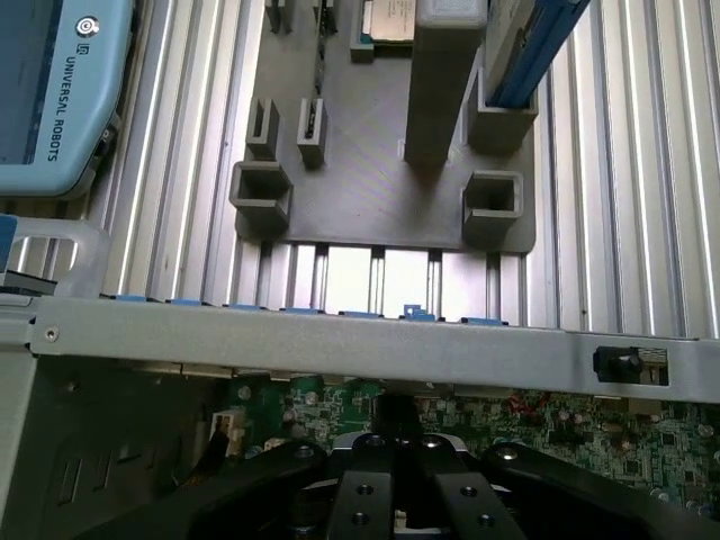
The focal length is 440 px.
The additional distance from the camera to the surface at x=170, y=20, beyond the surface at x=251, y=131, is 62 millimetres.
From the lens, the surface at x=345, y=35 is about 335 millimetres away.
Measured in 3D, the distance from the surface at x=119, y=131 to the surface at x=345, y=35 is 189 millimetres.
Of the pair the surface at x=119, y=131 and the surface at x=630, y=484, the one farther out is the surface at x=119, y=131.
